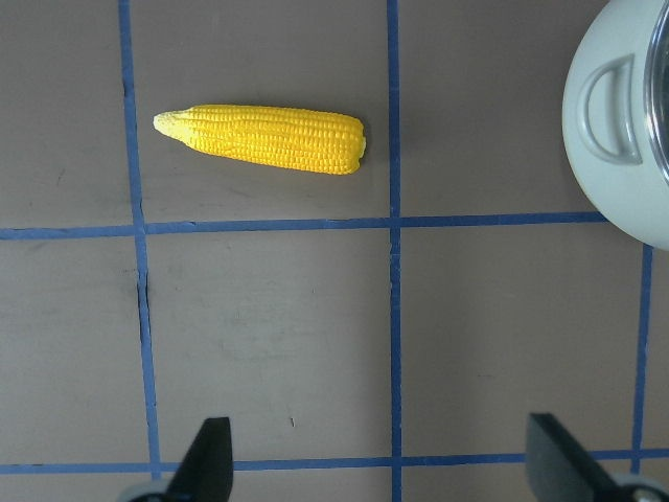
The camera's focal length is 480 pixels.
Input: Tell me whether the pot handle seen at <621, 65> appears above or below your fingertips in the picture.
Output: The pot handle seen at <621, 65> appears above the fingertips in the picture.
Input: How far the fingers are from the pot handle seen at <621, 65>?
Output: About 11.9 inches from the pot handle seen at <621, 65>.
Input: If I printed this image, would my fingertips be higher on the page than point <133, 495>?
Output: Yes.
